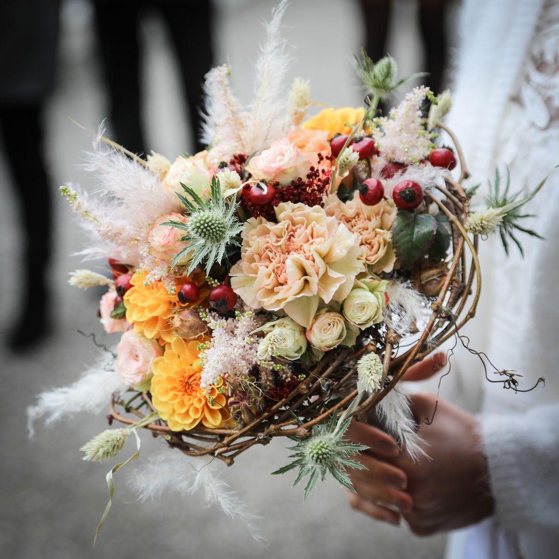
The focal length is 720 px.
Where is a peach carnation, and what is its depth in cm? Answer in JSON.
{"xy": [295, 262], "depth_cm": 39.0}
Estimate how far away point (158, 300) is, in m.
0.420
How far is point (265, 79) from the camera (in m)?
0.426
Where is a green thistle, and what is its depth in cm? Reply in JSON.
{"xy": [207, 227], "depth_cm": 38.5}
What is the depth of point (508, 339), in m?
0.529
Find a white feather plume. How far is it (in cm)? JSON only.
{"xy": [189, 484], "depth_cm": 43.6}
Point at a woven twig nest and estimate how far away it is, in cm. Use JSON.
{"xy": [342, 362], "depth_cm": 40.4}
